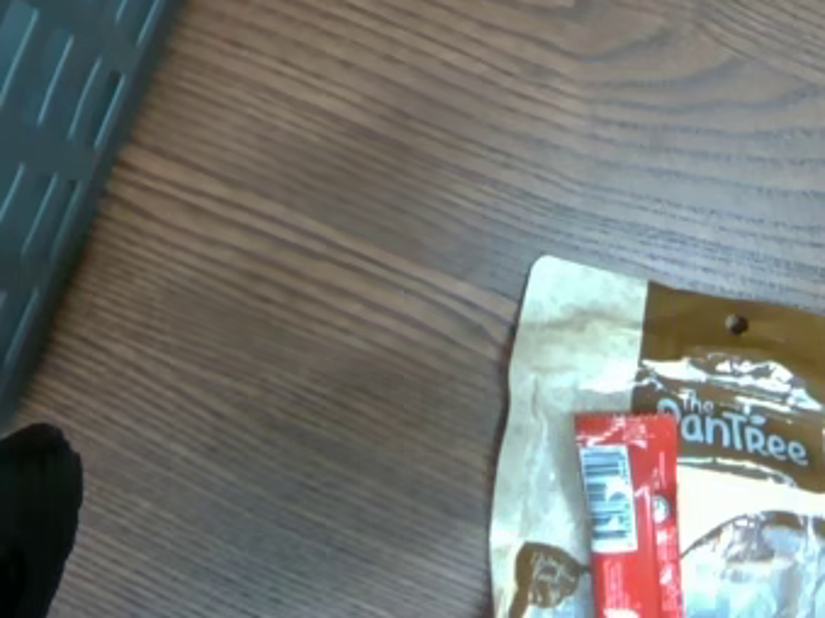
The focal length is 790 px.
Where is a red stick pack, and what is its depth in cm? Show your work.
Pixel: (624, 441)
Endpoints: (592, 521), (675, 519)
Apparent size = √((675 − 592)² + (521 − 519)²) = 83 px
Physical size ≈ 2.7 cm
Depth = focal length × physical size / apparent size = 790 × 2.7 / 83 = 25.7 cm
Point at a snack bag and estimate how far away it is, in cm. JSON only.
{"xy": [799, 395], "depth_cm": 27.7}
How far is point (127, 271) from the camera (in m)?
0.292
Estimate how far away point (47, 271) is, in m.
0.265
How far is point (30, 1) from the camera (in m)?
0.194
